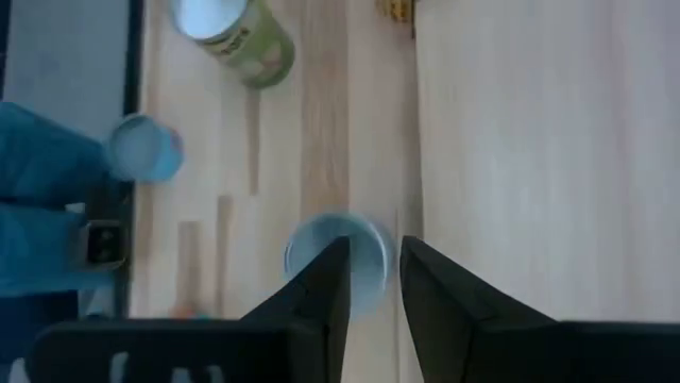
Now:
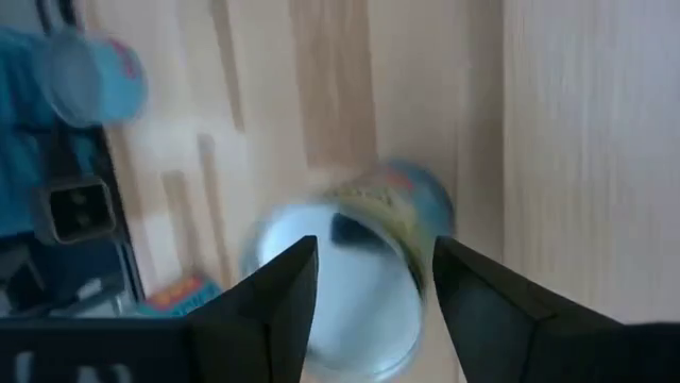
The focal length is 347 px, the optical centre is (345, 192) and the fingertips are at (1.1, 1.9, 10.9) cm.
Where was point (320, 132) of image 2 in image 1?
[311, 198]
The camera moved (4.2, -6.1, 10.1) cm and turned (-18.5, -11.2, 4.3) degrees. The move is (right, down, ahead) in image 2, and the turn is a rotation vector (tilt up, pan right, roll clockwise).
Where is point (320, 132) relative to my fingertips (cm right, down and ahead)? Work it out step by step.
Match in image 1: (311, 198)
Lens distortion: small
Corrected for the turn = (311, 198) rotated by (18.5, 11.2, -4.3) degrees = (376, 82)
Disparity in x = 376 - 320 = 56 px
Pixels from centre = 376 - 345 = 31 px
Depth = (focal length * move right - pixels from centre * move ahead) / disparity = (347 * 4.2 - 31 * 10.1) / 56 = (1457.4 - 313.1) / 56 = 1144.3 / 56 = 20.4 cm
Right of the camera = (x - centre x) * depth / focal length = (320 - 345) * 20.4 / 347 = -1.5 cm
Down from the camera = (y - centre y) * depth / focal length = (132 - 192) * 20.4 / 347 = -3.5 cm
Offset = (right, down, depth) - fingertips = (-1.5, -3.5, 20.4) - (1.1, 1.9, 10.9) = (-2.6, -5.4, 9.5) cm
Between the fingers? no
